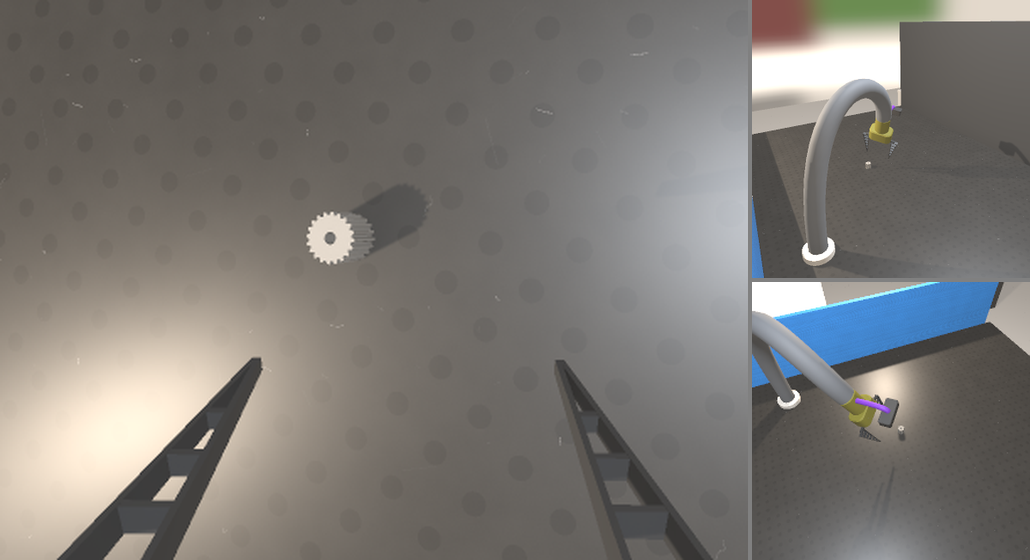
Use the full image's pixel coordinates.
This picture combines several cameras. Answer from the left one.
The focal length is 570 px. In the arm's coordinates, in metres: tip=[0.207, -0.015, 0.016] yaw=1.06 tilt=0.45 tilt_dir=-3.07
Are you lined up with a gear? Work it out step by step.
Gear: at (338, 238)
Where the gripper would land: (468, 320)
Offset right in the image ≈ -0.053 m
Offset up in the image ≈ 0.037 m
Image right, in the arm's axes = (cos(yaw), sin(yaw)) = (cos(1.06), sin(1.06)) = (0.489, 0.872)
Image up, in the arm's axes = (-sin(yaw), cos(yaw)) = (-0.872, 0.489)
Move = offset right · image right + offset up · image up = -0.053 · (0.489, 0.872) + 0.037 · (-0.872, 0.489) = (-0.058, -0.028) m
New position = tip + move = (0.207, -0.015) + (-0.058, -0.028) = (0.149, -0.043) m
Distance to move = √((-0.058)² + (-0.028)²) = 0.064 m
Lined up (within 0.02 m)? 0.064 ≥ 0.02, so no
